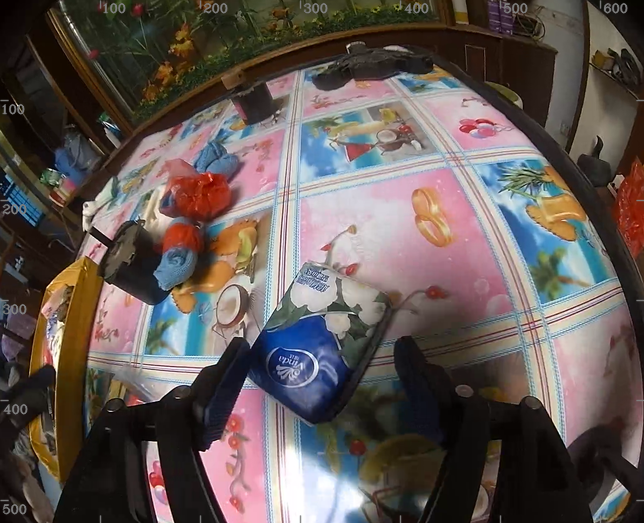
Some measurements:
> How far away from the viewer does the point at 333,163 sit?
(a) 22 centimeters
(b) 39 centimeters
a
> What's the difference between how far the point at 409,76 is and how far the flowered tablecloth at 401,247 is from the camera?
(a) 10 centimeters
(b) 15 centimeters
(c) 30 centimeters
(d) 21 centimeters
b
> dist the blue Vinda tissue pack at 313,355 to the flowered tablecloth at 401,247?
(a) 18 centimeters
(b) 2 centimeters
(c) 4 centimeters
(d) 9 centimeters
d
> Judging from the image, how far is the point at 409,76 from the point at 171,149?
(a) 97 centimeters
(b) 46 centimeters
b
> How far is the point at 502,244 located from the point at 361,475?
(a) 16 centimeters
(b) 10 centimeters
a
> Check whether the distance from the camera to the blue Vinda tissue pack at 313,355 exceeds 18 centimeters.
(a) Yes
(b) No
b
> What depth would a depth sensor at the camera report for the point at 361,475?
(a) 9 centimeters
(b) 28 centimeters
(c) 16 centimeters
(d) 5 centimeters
a
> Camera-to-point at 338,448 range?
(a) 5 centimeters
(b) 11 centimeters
b
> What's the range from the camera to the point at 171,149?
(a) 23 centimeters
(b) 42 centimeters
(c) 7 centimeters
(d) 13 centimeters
b
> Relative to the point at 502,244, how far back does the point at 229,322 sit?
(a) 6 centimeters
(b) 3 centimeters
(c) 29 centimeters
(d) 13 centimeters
b
